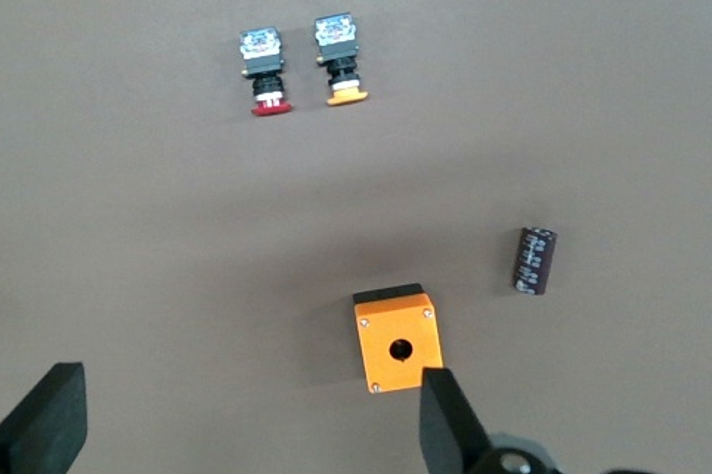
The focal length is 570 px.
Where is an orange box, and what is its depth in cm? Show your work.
Position in the image: (396, 318)
Endpoints: (391, 289), (406, 388)
Span in the image = √((406 − 391)² + (388 − 289)²) = 100 px
Actual span ≈ 9.5 cm
Distance from the camera = focal length × actual span ÷ span in the image = 570 × 9.5 ÷ 100 = 54.1 cm
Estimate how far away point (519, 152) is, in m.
0.560
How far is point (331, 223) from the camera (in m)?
0.578
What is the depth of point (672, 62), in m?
0.542
